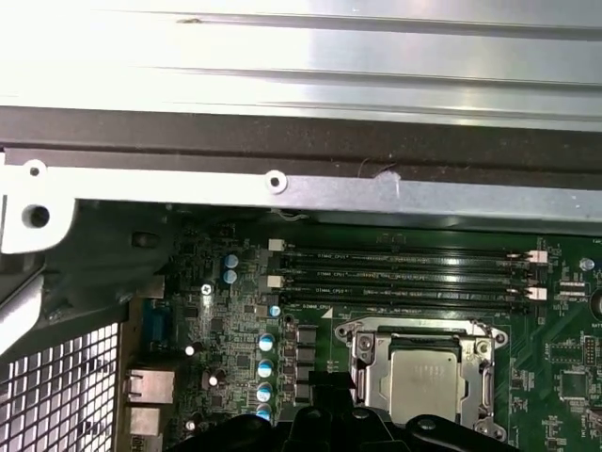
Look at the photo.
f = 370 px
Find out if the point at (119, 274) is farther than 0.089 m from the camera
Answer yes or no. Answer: yes
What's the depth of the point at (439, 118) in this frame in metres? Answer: approx. 0.254 m
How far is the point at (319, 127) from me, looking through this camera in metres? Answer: approx. 0.075 m
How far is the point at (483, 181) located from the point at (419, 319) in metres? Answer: approx. 0.161 m
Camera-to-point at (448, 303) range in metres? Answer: approx. 0.220 m
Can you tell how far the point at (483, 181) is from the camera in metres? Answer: approx. 0.076 m
